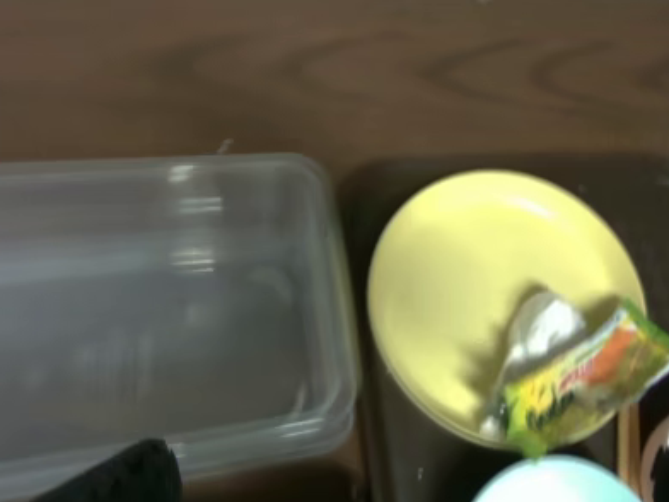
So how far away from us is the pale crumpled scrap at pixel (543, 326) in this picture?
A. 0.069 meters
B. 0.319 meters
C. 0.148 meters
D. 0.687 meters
B

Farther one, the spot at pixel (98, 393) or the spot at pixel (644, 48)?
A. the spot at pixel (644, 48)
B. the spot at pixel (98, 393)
A

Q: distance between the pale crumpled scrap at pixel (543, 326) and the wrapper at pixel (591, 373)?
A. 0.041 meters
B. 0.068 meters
A

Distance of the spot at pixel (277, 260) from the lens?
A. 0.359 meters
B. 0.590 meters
A

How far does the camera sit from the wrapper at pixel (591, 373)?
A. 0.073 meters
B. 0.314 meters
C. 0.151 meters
B

